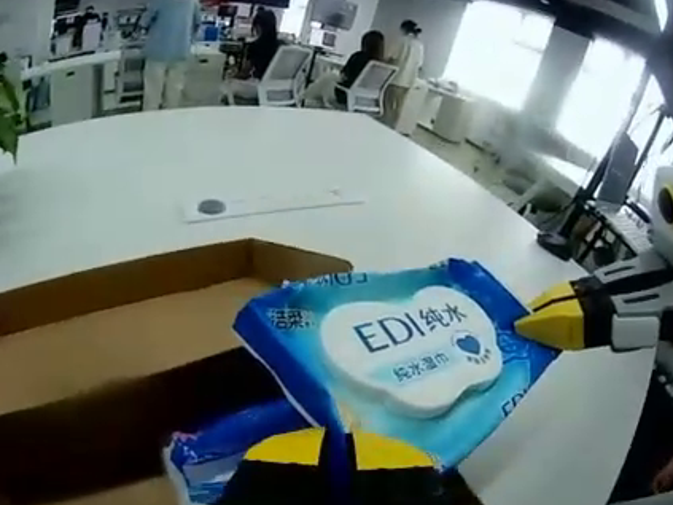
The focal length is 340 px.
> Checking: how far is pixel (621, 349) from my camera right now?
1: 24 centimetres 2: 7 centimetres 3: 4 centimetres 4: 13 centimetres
4
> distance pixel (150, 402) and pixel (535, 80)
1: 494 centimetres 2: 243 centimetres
1
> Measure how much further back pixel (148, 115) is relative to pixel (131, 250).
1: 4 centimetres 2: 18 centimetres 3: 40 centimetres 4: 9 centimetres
3
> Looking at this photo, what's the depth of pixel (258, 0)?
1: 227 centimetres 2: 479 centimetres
1
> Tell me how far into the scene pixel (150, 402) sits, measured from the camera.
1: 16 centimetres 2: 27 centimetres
1
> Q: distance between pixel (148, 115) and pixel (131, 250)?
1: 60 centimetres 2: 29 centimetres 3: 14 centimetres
1
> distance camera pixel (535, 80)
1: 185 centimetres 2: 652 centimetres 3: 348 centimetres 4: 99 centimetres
3
